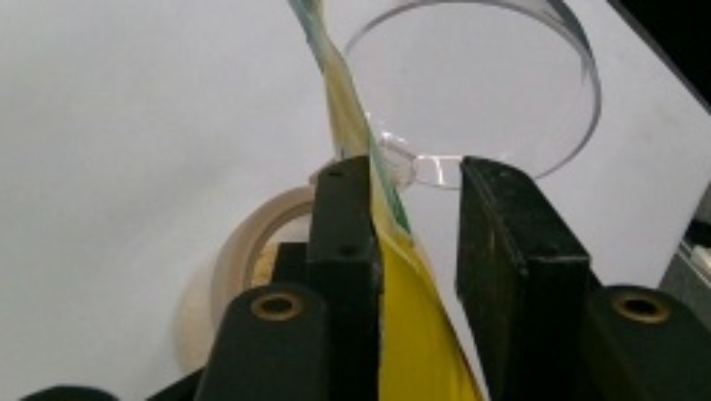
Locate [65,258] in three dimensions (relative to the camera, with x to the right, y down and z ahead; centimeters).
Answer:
(-12.3, 2.4, 26.5)

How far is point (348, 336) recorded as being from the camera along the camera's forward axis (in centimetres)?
8.3

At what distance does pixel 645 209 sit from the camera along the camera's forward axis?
0.419 m

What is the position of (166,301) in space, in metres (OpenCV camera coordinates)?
(-0.084, 0.045, 0.277)

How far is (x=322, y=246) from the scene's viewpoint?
8.4 cm

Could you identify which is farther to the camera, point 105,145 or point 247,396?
point 105,145

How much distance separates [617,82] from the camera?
44.5cm

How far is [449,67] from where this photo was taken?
0.629 feet

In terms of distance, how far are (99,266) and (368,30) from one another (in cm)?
16.6

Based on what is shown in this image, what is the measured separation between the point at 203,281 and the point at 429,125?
13.7 cm

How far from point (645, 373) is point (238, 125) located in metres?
0.274

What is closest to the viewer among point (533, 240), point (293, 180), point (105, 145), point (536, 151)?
point (533, 240)

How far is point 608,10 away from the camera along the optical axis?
0.466 m

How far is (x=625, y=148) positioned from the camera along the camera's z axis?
1.407 feet

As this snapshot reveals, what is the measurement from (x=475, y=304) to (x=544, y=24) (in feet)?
0.316

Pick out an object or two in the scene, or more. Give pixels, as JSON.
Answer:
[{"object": "clear glass bowl", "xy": [481, 59]}]

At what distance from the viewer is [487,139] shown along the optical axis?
20.8cm

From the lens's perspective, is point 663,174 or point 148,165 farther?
point 663,174
